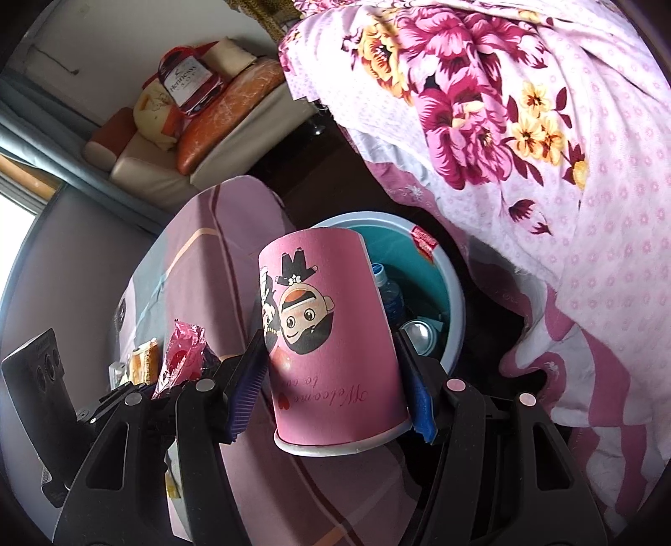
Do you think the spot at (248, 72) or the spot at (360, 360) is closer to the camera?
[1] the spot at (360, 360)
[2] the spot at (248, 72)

[1] the spot at (360, 360)

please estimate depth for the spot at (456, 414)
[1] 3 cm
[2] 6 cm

[2] 6 cm

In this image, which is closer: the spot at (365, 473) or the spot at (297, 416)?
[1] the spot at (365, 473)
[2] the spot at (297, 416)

[2] the spot at (297, 416)

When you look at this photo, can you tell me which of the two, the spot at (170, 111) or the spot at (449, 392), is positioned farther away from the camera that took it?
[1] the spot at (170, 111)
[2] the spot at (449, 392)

[1] the spot at (170, 111)

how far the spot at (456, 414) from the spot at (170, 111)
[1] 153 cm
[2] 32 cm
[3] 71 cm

[1] 153 cm

